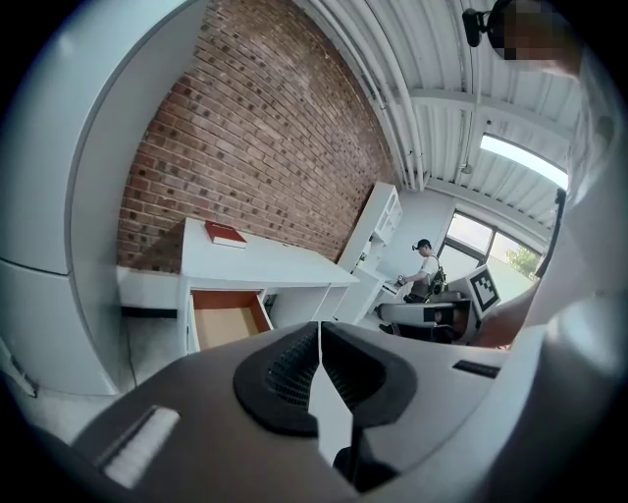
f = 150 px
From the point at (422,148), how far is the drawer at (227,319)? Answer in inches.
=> 122.0 inches
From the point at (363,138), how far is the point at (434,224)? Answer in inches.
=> 81.4 inches
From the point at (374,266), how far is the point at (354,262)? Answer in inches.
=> 29.5 inches
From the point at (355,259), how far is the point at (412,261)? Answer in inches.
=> 54.5 inches
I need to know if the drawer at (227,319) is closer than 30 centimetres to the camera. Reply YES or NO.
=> NO
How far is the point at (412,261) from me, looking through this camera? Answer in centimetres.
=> 246.9 centimetres
